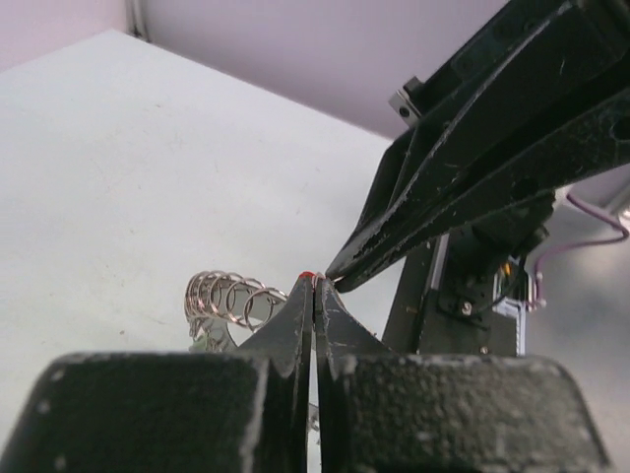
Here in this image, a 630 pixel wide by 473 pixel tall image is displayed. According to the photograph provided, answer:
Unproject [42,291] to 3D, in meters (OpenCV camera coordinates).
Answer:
(-0.281, 0.052, 0.388)

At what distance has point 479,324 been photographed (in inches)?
18.26

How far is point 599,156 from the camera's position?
0.121 metres

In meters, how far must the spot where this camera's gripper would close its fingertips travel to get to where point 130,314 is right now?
0.310

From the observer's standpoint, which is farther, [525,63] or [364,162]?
[364,162]

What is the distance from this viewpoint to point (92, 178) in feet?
1.655

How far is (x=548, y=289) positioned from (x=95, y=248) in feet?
1.944

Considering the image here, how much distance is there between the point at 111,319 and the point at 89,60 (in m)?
0.551

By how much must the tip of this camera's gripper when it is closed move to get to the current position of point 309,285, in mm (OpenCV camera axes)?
(-1, -2, -15)

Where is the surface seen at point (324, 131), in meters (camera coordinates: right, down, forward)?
(0.011, -0.195, 0.694)

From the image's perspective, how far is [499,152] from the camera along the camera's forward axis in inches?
5.29

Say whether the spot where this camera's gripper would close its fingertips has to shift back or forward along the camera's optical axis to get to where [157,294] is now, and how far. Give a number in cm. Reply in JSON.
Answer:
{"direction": "forward", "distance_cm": 26.0}

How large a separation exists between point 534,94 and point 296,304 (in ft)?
0.326

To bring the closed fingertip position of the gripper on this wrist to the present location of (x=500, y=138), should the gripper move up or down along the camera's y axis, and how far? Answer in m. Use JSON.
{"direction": "up", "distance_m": 0.052}

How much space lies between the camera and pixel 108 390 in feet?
0.108

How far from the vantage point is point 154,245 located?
44.9cm

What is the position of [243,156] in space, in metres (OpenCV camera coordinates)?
(-0.117, -0.130, 0.600)

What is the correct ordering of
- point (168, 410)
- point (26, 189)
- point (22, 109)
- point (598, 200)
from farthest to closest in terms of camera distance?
point (598, 200), point (22, 109), point (26, 189), point (168, 410)

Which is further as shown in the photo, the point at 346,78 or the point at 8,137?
the point at 346,78

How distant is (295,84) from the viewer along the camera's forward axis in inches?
31.53

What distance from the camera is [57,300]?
0.384 metres

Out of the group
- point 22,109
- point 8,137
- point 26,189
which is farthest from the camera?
point 22,109

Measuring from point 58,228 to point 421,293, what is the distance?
0.448m

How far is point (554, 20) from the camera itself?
0.368ft

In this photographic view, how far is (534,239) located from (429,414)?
47.0 cm

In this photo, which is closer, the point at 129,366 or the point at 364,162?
the point at 129,366
